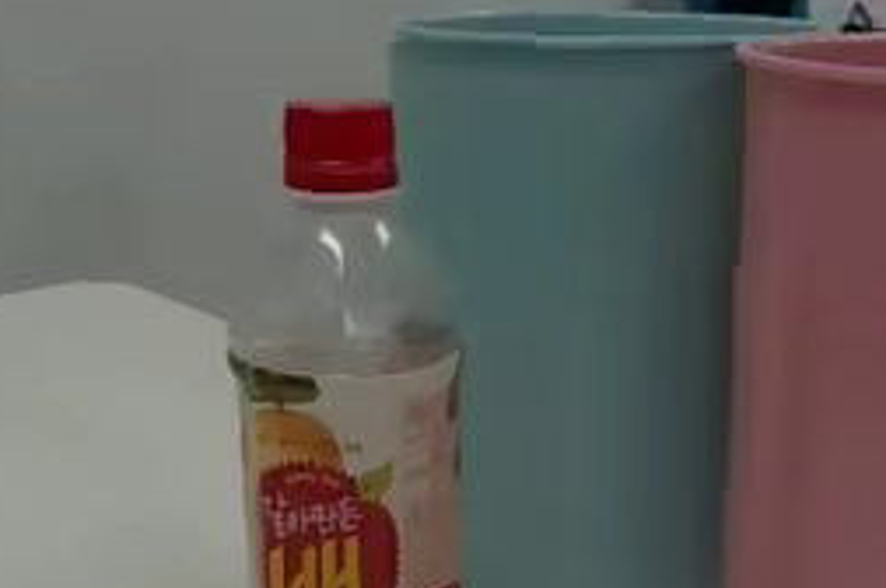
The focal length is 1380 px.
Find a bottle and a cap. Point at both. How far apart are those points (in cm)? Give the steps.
Bottle: at (348, 376), depth ≈ 37.0 cm
Cap: at (313, 145), depth ≈ 36.7 cm
Gap across the image ≈ 6.2 cm
Depth gap = 37.0 - 36.7 = 0.3 cm
Straight-line distance = sqrt(gap across the image^2 + depth gap^2) = sqrt(6.2^2 + 0.3^2) = 6.2 cm
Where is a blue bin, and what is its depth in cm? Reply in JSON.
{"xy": [583, 222], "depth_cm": 44.6}
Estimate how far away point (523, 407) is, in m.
0.477
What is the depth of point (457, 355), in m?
0.391
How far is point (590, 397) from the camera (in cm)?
46.9
